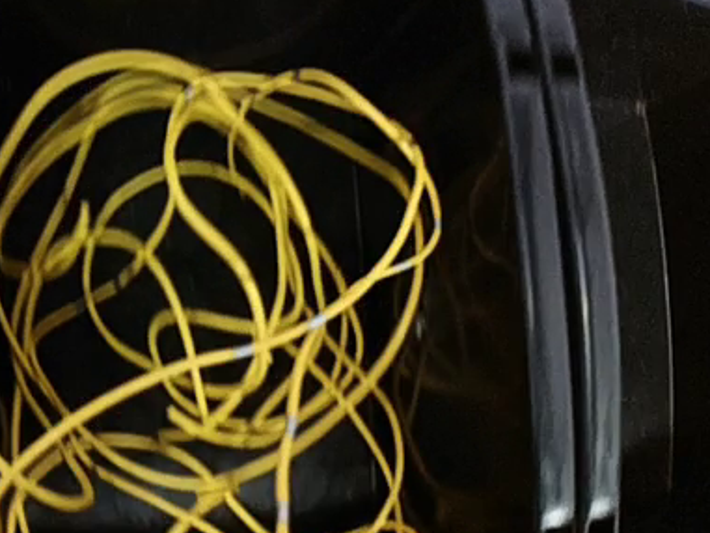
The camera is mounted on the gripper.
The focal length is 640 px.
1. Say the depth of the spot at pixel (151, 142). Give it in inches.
Approximately 6.4 in.
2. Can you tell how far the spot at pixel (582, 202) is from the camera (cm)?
Maybe 11.4 cm.
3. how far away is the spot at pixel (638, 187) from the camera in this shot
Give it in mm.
219 mm, roughly.
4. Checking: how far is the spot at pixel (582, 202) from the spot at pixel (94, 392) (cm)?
12.4 cm or so.
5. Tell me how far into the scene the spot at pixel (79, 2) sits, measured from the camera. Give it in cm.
11.3 cm.
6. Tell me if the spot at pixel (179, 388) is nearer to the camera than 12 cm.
no
